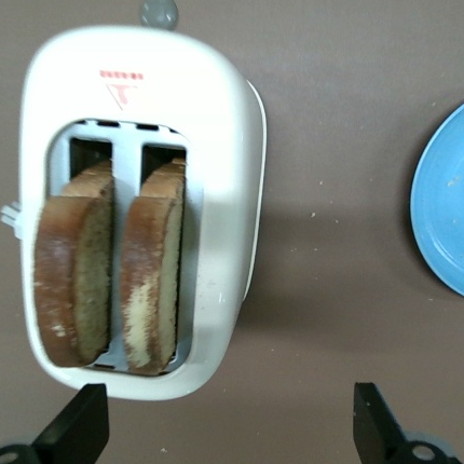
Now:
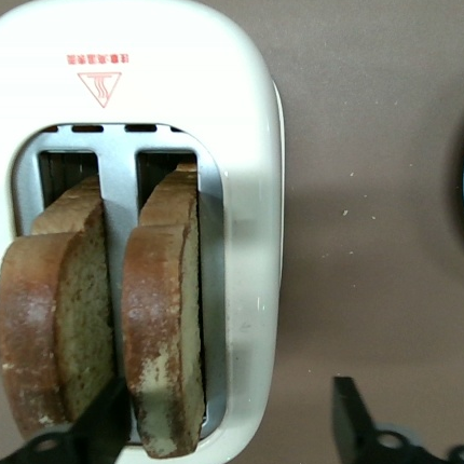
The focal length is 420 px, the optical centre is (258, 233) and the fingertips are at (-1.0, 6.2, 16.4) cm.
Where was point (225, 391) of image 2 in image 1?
[191, 334]
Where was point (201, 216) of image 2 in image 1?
[185, 197]
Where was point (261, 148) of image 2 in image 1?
[235, 153]
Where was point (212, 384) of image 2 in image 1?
[182, 329]
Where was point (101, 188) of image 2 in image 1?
[114, 169]
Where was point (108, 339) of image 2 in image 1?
[106, 285]
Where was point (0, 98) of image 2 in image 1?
[47, 96]
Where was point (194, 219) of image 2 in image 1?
[180, 198]
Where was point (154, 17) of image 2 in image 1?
[165, 49]
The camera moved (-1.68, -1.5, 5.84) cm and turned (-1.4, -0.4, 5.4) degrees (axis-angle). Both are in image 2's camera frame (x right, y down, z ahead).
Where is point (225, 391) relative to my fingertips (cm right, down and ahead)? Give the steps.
In image 1: (191, 334)
Lens distortion: small
Without the rotation = (191, 334) rotated by (1.4, 0.4, -5.4) degrees = (204, 329)
Parallax in y = 329 - 391 = -62 px
Pixels from centre = 329 - 233 = 96 px
Depth = (focal length * move down - pixels from centre * move ahead) / parallax = (420 * (-1.5) - 96 * 5.84) / (-62) = (-630 - 560.64) / (-62) = -1190.64 / (-62) = 19.2 cm
Right of the camera = (x - centre x) * depth / focal length = (225 - 258) * 19.2 / 420 = -1.5 cm
Down from the camera = (y - centre y) * depth / focal length = (391 - 233) * 19.2 / 420 = 7.2 cm
Offset = (right, down, depth) - fingertips = (-1.5, 7.2, 19.2) - (-1.0, 6.2, 16.4) = (-0.5, 1.0, 2.8) cm
If I closed now, would that point be between the fingertips? no
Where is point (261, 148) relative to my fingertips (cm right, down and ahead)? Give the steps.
In image 1: (235, 153)
Lens distortion: small
Without the rotation = (235, 153) rotated by (1.4, 0.4, -5.4) degrees = (230, 145)
Parallax in x = 230 - 261 = -31 px
Pixels from centre = 230 - 258 = -28 px
Depth = (focal length * move right - pixels from centre * move ahead) / parallax = (420 * (-1.68) - (-28) * 5.84) / (-31) = (-705.6 - (-163.52)) / (-31) = -542.08 / (-31) = 17.5 cm
Right of the camera = (x - centre x) * depth / focal length = (261 - 258) * 17.5 / 420 = 0.1 cm
Down from the camera = (y - centre y) * depth / focal length = (148 - 233) * 17.5 / 420 = -3.5 cm
Offset = (right, down, depth) - fingertips = (0.1, -3.5, 17.5) - (-1.0, 6.2, 16.4) = (1.1, -9.7, 1.1) cm
If I closed now, would that point be between the fingertips? no
